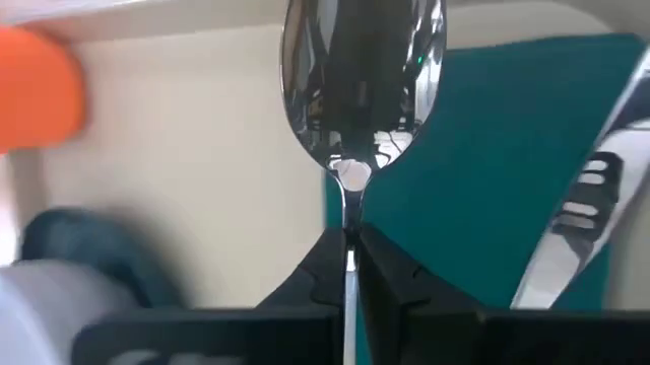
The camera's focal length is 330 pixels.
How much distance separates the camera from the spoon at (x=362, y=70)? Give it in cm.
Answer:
8.7 cm
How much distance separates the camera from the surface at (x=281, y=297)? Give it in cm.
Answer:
6.0 cm
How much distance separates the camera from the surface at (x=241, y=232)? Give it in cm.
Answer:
21.7 cm
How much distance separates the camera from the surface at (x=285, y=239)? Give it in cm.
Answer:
20.2 cm
